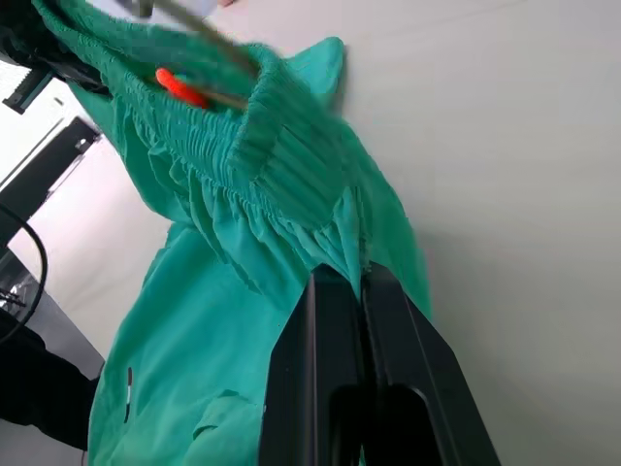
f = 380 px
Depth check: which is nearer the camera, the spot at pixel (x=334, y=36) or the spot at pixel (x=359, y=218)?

spot at pixel (x=359, y=218)

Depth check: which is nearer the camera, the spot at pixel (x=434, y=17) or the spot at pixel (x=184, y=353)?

spot at pixel (x=184, y=353)

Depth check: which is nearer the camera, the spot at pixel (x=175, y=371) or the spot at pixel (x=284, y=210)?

spot at pixel (x=284, y=210)

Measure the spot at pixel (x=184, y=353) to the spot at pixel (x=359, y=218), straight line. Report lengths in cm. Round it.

18

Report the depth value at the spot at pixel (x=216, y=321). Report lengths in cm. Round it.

23

